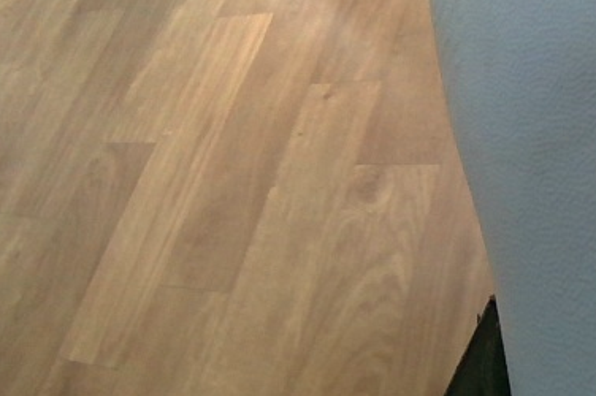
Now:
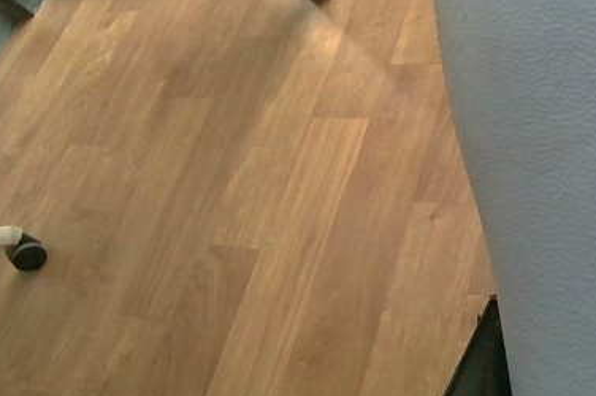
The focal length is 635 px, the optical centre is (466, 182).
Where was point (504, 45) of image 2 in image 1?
moved
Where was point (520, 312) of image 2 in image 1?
on the gripper
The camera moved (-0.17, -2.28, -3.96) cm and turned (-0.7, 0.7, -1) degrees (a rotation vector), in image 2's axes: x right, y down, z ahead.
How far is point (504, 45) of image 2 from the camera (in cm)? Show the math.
In image 1: it moved, so can't triangulate
Depth ≈ 6.7 cm
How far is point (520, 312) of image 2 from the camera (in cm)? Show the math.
In image 1: it moves with the camera, so can't triangulate
Depth ≈ 7.2 cm
